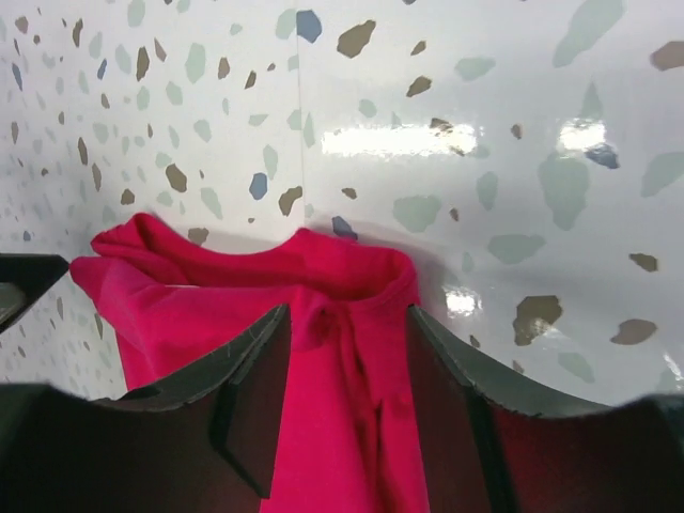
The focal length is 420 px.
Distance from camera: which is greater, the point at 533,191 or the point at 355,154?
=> The point at 355,154
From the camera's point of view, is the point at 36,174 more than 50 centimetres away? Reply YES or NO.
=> NO
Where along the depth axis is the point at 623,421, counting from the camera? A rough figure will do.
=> 4 centimetres
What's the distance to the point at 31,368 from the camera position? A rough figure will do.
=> 51 centimetres
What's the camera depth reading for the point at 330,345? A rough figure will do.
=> 19 centimetres
